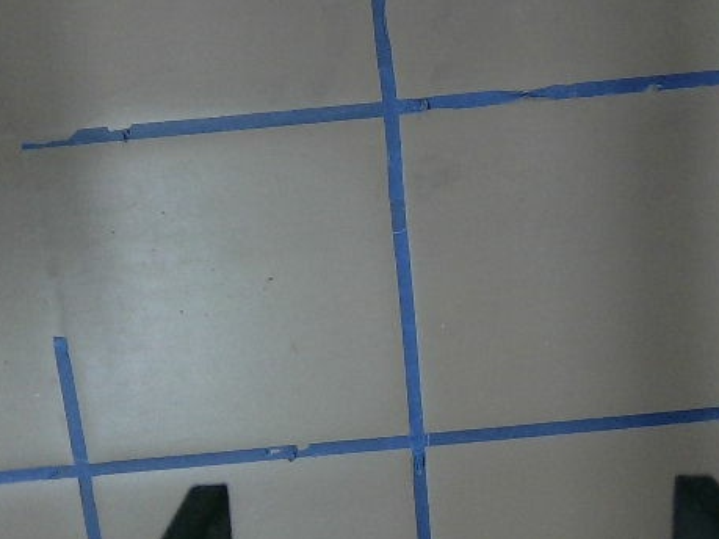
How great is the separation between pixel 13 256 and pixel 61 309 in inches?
1.94

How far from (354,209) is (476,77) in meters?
0.122

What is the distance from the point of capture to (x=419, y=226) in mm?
505

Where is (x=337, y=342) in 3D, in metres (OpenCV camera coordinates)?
(-0.016, 0.052, 0.525)

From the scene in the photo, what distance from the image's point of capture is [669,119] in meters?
0.483

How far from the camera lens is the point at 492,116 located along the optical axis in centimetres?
48.6

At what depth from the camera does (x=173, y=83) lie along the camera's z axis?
48.9 cm

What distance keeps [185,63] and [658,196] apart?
335mm

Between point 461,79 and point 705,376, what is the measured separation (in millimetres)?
278

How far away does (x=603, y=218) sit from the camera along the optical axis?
499mm

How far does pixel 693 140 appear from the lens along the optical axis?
48.5 cm

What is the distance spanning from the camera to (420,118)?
0.488 m

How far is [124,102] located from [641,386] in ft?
1.358

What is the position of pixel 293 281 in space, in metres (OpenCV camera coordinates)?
(-0.046, 0.008, 0.516)

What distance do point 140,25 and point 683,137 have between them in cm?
37.3

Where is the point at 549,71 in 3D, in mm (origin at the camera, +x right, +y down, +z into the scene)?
(127, -133, 478)

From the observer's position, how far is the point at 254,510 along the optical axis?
0.556 metres

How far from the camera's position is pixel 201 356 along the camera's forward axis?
0.531 metres

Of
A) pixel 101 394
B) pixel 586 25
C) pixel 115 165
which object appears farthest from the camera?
pixel 101 394

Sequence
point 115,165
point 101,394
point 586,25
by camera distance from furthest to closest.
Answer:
point 101,394 > point 115,165 > point 586,25

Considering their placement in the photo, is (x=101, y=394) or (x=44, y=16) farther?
(x=101, y=394)

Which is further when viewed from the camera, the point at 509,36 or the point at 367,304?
the point at 367,304
